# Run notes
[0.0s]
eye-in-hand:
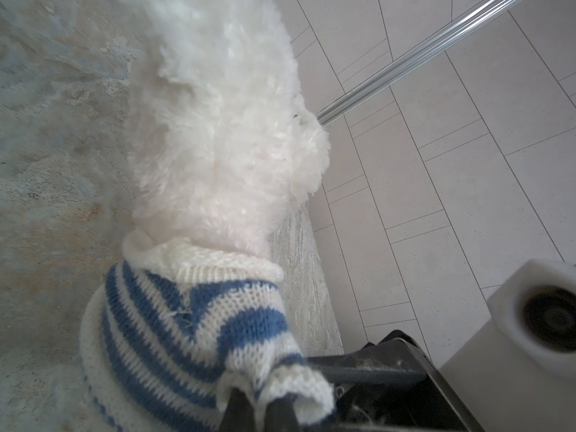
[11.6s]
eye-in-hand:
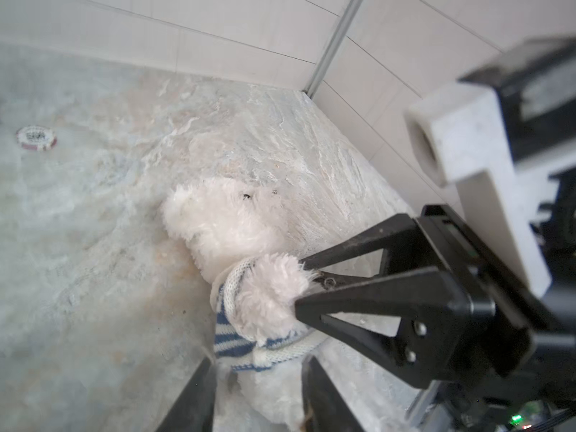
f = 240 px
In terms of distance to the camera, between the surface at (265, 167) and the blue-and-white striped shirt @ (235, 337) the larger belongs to the surface at (265, 167).
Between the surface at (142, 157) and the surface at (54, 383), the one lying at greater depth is the surface at (142, 157).
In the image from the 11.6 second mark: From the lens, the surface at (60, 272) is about 207 millimetres away.
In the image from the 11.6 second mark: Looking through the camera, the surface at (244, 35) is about 619 millimetres away.
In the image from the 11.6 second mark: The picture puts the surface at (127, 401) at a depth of 178 millimetres.
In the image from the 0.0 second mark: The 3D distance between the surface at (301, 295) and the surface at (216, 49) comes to 474 millimetres.
